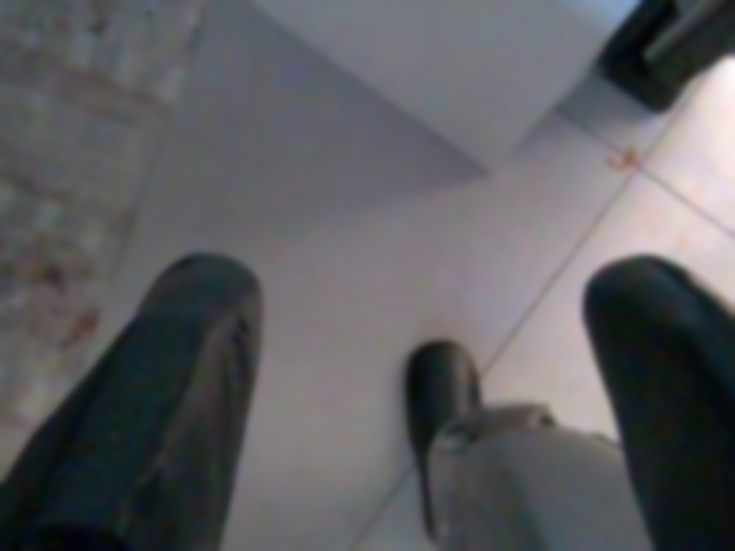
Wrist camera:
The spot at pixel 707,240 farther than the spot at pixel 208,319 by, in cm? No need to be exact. 53
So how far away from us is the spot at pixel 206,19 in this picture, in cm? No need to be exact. 65
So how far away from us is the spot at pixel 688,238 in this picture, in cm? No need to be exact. 61
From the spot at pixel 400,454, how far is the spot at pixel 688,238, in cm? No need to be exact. 33
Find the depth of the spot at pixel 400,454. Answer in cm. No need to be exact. 64
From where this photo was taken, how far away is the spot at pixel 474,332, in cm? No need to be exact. 63
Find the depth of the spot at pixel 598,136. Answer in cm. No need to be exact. 62
